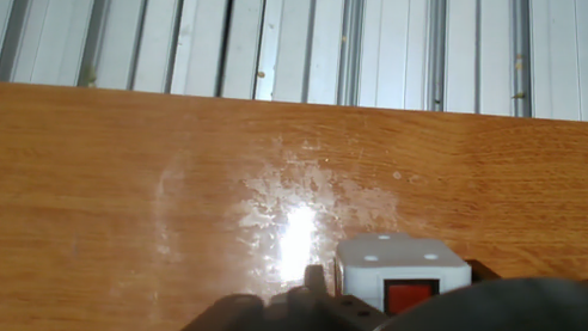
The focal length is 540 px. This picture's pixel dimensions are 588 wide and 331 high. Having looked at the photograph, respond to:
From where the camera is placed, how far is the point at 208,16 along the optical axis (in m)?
0.297

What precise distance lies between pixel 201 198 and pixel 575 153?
189mm

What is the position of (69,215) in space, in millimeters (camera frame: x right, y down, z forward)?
(-110, 25, 268)

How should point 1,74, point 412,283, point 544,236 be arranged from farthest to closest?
point 1,74 → point 544,236 → point 412,283

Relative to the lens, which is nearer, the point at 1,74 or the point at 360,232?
the point at 360,232

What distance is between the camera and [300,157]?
0.274 meters

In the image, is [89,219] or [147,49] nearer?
[89,219]

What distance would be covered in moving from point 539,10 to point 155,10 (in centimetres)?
21.1

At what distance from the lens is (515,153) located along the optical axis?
27.2 centimetres

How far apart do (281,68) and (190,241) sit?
0.103 metres

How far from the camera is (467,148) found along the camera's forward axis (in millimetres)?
273

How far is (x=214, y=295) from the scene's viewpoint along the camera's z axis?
10.17 inches

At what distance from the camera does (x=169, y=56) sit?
292 mm

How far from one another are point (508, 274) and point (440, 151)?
0.067 metres

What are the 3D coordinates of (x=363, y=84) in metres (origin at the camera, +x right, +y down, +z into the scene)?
(0.037, -0.043, 0.286)

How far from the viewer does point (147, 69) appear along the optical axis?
290mm

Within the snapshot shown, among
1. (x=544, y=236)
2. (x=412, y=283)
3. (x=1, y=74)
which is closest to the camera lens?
(x=412, y=283)

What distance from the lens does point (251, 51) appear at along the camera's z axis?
11.51 inches

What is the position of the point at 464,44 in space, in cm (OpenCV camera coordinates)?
(9.2, -6.5, 29.1)

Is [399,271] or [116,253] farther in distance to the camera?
[116,253]

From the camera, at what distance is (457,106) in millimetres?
283

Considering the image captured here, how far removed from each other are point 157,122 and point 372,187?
115 mm

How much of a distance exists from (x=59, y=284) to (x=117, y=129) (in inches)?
3.15
